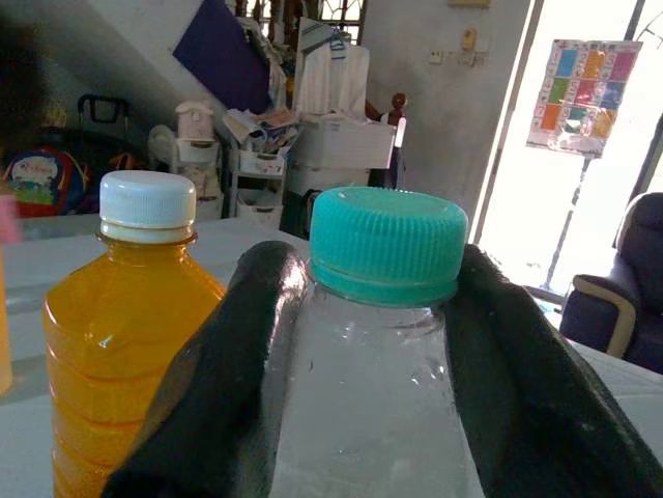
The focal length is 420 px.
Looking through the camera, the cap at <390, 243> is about 7.0 cm away.
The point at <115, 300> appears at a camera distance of 13.4 cm.
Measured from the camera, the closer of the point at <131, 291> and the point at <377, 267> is the point at <377, 267>.
